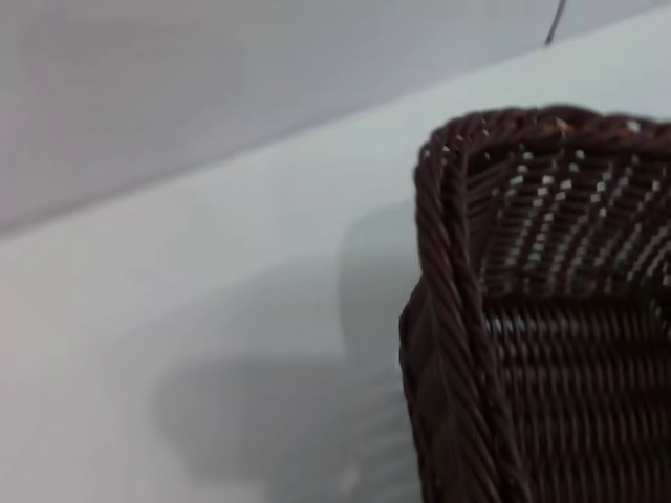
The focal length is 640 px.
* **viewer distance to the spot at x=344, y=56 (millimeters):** 415
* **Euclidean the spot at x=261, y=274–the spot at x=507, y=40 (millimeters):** 248
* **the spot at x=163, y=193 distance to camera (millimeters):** 426
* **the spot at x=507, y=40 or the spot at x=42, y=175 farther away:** spot at x=507, y=40
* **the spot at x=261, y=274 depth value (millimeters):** 402
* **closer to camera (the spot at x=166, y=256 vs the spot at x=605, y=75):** spot at x=166, y=256
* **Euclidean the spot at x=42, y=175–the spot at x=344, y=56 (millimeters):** 201
